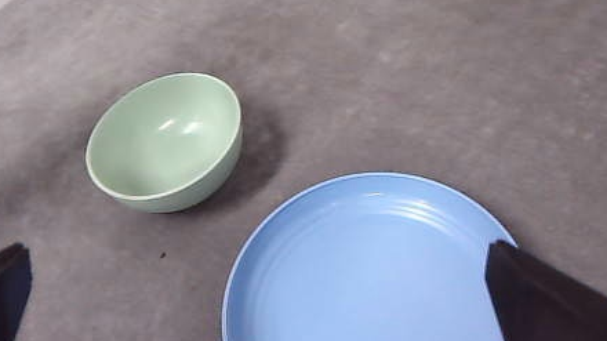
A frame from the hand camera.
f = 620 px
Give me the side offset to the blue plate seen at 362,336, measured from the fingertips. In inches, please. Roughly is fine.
right 3 inches

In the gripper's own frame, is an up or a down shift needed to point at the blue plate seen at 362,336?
down

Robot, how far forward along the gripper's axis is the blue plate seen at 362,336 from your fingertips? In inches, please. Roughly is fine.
9 inches

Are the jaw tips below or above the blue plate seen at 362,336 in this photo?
above

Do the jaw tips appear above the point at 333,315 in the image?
yes

